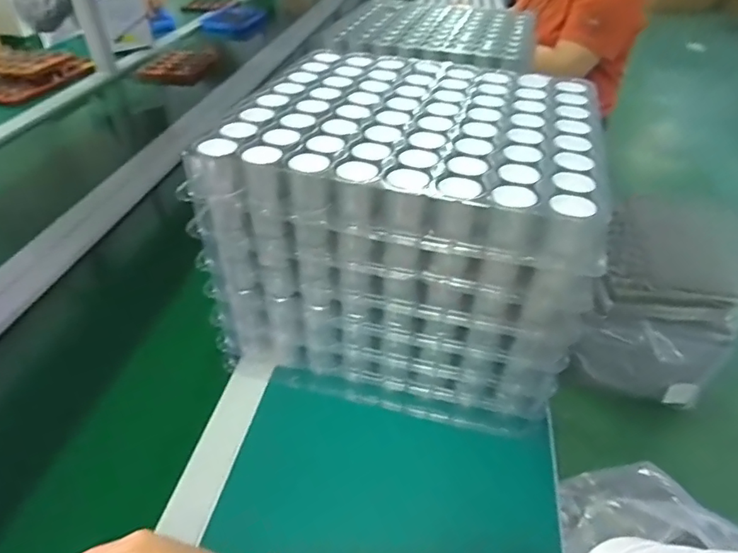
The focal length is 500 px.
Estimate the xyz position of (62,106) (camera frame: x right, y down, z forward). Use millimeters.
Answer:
(-796, -441, 1311)

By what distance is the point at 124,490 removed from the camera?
0.487 m

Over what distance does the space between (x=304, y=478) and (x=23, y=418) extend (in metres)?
1.098

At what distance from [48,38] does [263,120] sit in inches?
74.96

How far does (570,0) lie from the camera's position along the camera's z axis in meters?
1.271

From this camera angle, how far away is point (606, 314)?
125.4cm

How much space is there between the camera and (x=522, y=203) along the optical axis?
0.352 metres

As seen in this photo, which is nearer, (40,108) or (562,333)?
(562,333)

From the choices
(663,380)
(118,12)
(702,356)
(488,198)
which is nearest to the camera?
(488,198)

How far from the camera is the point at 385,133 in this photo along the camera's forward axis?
17.14 inches

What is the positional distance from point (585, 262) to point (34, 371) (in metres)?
1.379

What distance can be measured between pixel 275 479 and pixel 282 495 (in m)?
0.018

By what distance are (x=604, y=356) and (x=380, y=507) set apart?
1.058 m

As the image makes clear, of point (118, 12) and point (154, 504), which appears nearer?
point (154, 504)

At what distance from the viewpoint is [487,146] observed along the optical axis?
0.421 metres

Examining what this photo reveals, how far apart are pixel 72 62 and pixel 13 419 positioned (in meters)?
0.931

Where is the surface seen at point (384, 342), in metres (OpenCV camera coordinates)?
(0.015, 0.063, 0.480)

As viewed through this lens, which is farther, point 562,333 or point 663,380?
point 663,380

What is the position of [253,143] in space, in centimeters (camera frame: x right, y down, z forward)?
(-9.5, -11.0, 41.3)

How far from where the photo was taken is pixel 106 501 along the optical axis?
1.573 ft

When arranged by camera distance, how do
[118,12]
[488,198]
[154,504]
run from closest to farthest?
1. [488,198]
2. [154,504]
3. [118,12]

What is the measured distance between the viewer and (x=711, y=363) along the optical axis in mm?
1217

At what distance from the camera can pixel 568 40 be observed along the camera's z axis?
51.66 inches
